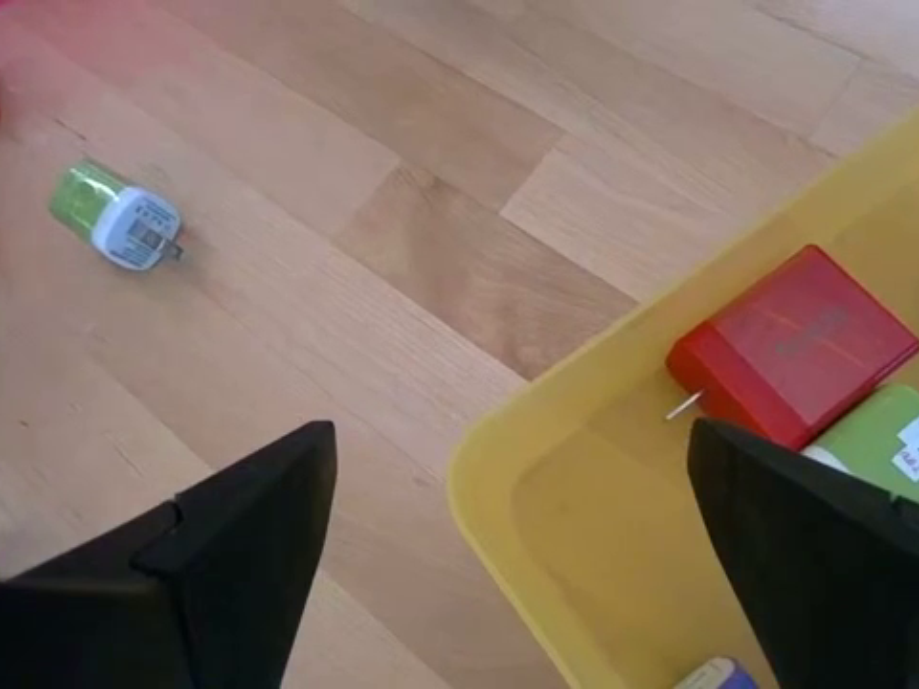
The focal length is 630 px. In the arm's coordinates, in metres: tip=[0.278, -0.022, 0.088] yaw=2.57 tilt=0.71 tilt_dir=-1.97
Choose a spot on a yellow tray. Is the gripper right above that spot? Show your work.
Yellow tray: pixel (573, 504)
Where the gripper would land: (541, 505)
Gap right in the picture ~ 0.010 m
Gap up in the picture ~ 0.001 m
Picture right, in the arm's axes = (cos(yaw), sin(yaw)) = (cos(2.57), sin(2.57)) = (-0.841, 0.541)
Picture up, in the arm's axes = (-sin(yaw), cos(yaw)) = (-0.541, -0.841)
Move = gap right * picture right + gap up * picture up = 0.010 * (-0.841, 0.541) + 0.001 * (-0.541, -0.841) = (-0.009, 0.005) m
Target = tip + move = (0.278, -0.022) + (-0.009, 0.005) = (0.269, -0.017) m
Distance to move = sqrt((-0.009)**2 + 0.005**2) = 0.010 m
Lined up (within 0.02 m)? 0.010 < 0.02, so yes
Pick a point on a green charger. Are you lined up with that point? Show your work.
Green charger: pixel (893, 443)
Where the gripper would land: (541, 505)
Gap right in the picture ~ 0.096 m
Gap up in the picture ~ 0.013 m
Picture right, in the arm's axes = (cos(yaw), sin(yaw)) = (cos(2.57), sin(2.57)) = (-0.841, 0.541)
Picture up, in the arm's axes = (-sin(yaw), cos(yaw)) = (-0.541, -0.841)
Move = gap right * picture right + gap up * picture up = 0.096 * (-0.841, 0.541) + 0.013 * (-0.541, -0.841) = (-0.088, 0.041) m
Target = tip + move = (0.278, -0.022) + (-0.088, 0.041) = (0.190, 0.019) m
Distance to move = sqrt((-0.088)**2 + 0.041**2) = 0.097 m
Lined up (within 0.02 m)? 0.097 >= 0.02, so no
